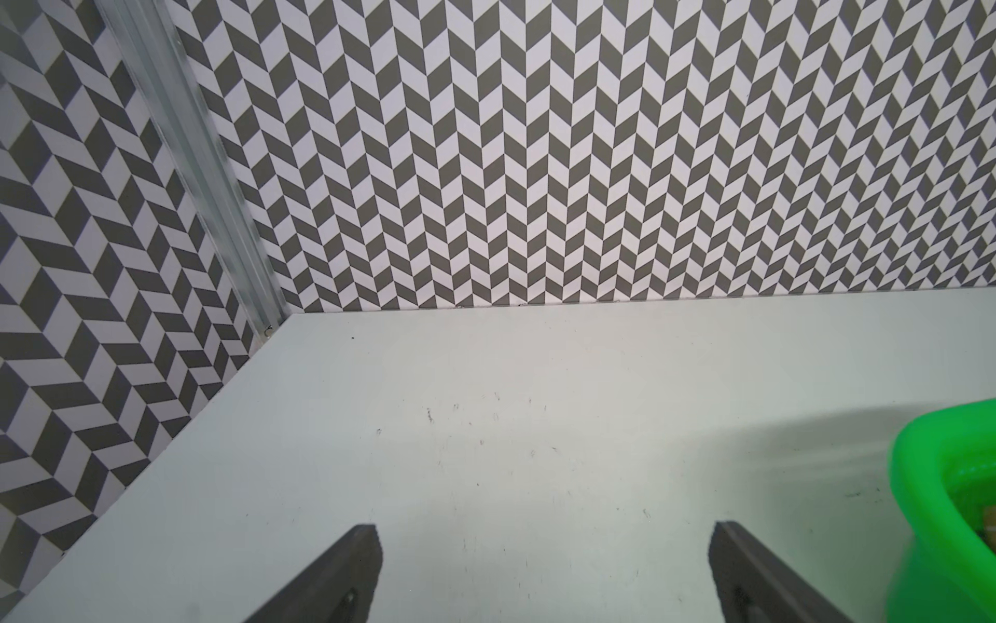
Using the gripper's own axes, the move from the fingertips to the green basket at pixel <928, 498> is 17 centimeters right, 4 centimeters down and 3 centimeters forward.
